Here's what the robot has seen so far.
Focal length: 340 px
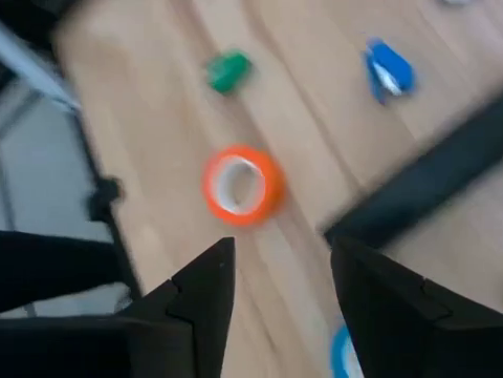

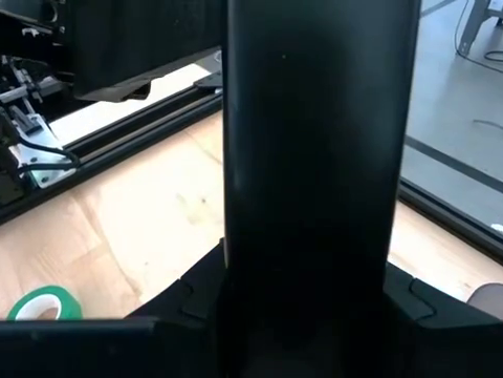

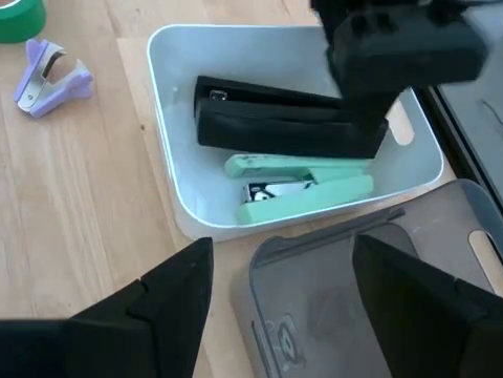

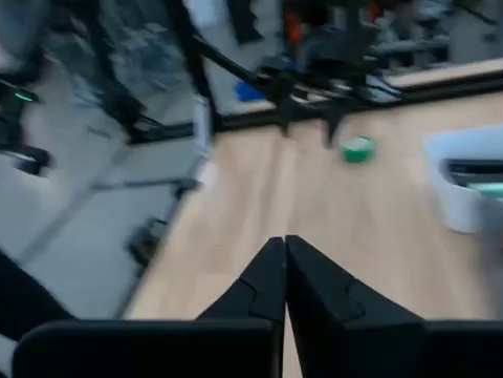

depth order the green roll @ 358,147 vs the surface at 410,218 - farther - the green roll @ 358,147
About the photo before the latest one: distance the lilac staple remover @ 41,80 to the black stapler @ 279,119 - 7.0 inches
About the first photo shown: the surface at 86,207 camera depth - 14.5 inches
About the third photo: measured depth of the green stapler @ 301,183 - 10.2 inches
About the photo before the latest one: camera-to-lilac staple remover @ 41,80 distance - 9.8 inches
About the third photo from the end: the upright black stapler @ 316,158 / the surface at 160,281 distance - 13.0 inches
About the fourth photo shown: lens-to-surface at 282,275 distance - 3.0 inches
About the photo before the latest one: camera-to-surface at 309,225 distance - 11.3 inches
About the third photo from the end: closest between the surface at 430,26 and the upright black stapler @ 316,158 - the upright black stapler @ 316,158
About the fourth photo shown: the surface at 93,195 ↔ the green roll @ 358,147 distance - 95.6 inches
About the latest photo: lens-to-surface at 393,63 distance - 87.6 inches
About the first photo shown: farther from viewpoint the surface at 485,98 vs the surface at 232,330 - the surface at 232,330
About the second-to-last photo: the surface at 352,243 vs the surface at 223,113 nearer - the surface at 223,113
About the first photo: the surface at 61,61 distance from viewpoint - 16.4 inches
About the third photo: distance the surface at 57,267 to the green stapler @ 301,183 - 7.1 inches
